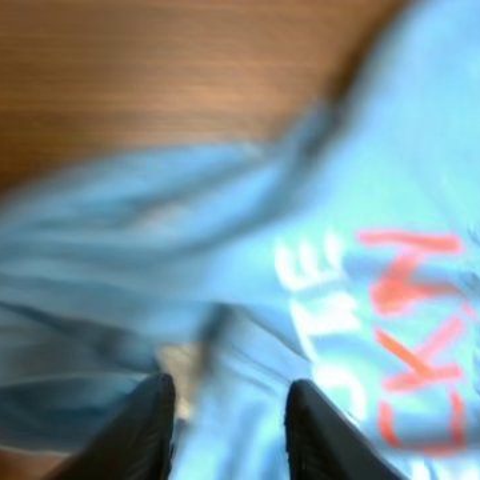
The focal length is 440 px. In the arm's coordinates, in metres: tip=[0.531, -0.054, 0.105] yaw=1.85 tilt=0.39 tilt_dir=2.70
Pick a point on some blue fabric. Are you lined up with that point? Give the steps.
Blue fabric: at (406, 252)
Going straight down, the gripper lands at: (168, 275)
Gap right in the image ≈ 0.124 m
Gap up in the image ≈ 0.006 m
Image right, in the arm's axes = (cos(yaw), sin(yaw)) = (cos(1.85), sin(1.85)) = (-0.276, 0.961)
Image up, in the arm's axes = (-sin(yaw), cos(yaw)) = (-0.961, -0.276)
Move = gap right * image right + gap up * image up = 0.124 * (-0.276, 0.961) + 0.006 * (-0.961, -0.276) = (-0.040, 0.118) m
New position = tip + move = (0.531, -0.054) + (-0.040, 0.118) = (0.491, 0.064) m
Distance to move = sqrt((-0.040)^2 + 0.118^2) = 0.125 m
Lined up (within 0.02 m)? 0.125 >= 0.02, so no
